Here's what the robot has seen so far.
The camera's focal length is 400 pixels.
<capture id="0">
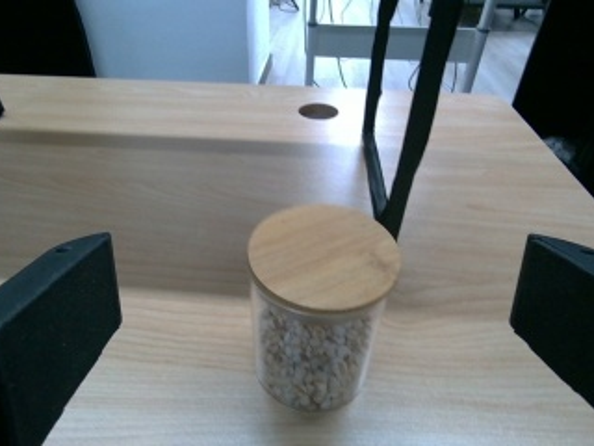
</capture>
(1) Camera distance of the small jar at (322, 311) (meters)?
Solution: 0.140 meters
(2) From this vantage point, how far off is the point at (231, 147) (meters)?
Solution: 0.384 meters
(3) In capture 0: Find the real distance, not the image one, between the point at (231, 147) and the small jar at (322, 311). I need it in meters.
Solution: 0.274 meters
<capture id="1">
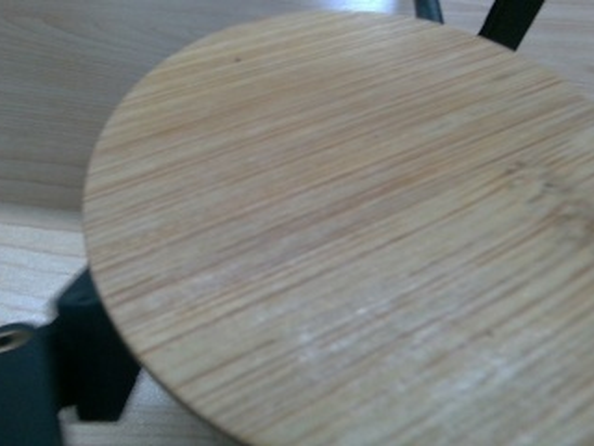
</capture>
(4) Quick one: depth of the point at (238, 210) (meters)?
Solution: 0.063 meters
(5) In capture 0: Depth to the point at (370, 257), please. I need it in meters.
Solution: 0.156 meters
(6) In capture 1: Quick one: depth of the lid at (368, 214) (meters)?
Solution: 0.065 meters
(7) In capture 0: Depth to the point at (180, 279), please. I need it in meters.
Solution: 0.249 meters
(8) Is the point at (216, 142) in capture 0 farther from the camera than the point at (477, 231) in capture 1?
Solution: Yep
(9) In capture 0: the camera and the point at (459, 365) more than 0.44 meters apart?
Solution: Nope
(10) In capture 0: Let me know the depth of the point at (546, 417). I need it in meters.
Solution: 0.195 meters
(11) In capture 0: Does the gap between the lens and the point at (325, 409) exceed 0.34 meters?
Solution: Nope
